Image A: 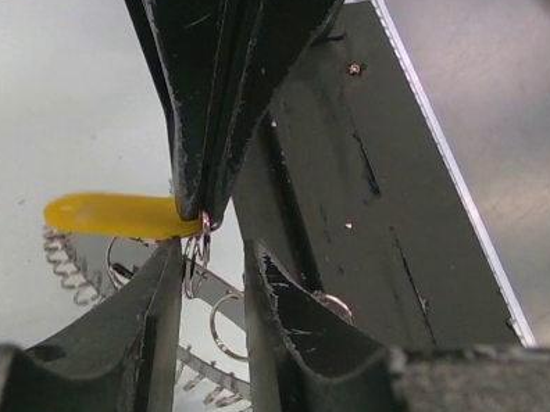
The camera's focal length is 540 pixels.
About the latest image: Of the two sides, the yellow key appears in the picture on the left.
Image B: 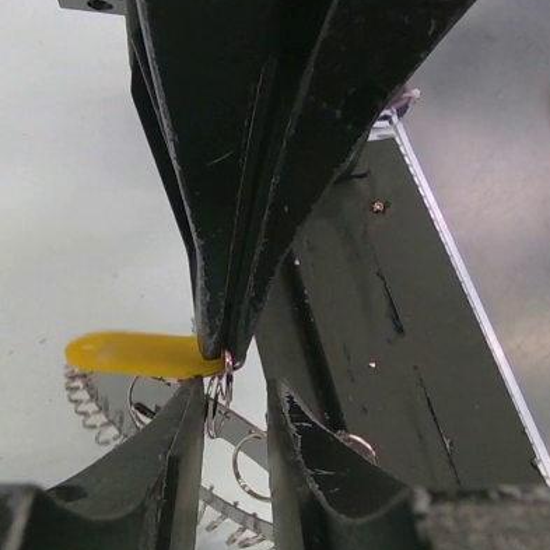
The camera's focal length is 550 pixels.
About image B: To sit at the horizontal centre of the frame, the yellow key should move right.
